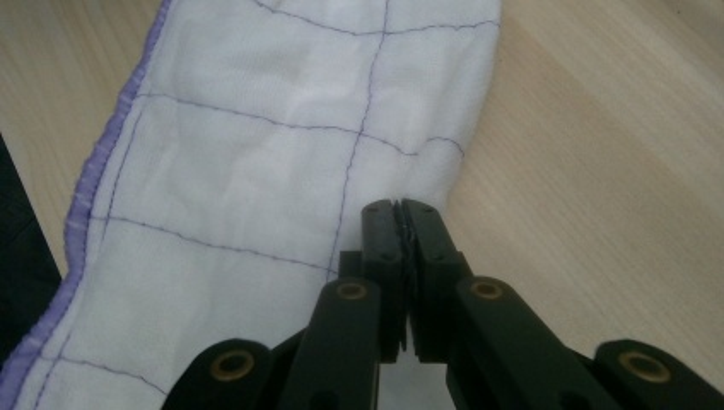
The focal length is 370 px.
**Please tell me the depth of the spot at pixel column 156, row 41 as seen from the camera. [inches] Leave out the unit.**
6.0

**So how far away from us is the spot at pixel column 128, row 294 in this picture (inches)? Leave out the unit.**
4.2

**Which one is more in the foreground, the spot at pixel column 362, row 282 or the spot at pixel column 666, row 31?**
spot at pixel column 362, row 282

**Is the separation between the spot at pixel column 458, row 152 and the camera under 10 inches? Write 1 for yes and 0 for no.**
1

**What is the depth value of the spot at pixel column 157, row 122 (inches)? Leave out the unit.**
5.2

